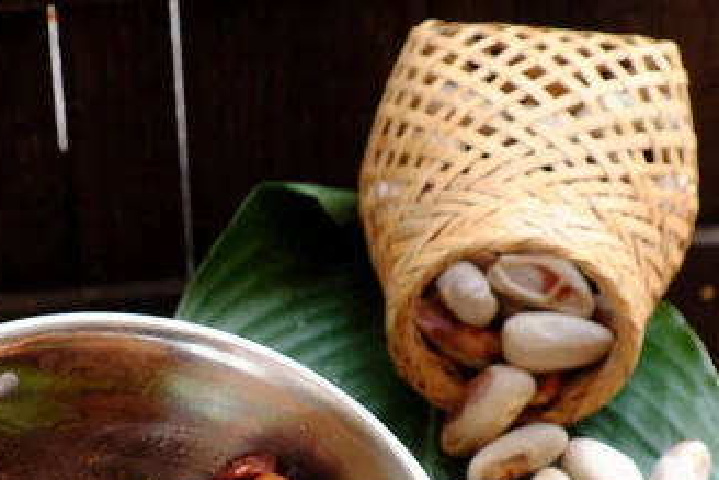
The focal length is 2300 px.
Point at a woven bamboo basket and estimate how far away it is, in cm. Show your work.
Location: (531, 178)
Opposite edges: (386, 332), (663, 42)
Apparent size = sqrt((663 - 386)**2 + (332 - 42)**2) = 401 px
Real size ~ 13.0 cm
Depth = focal length * real size / apparent size = 2300 * 13.0 / 401 = 74.6 cm
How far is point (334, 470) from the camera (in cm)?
67.7
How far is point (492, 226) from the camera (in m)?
0.71
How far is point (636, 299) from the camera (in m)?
0.72
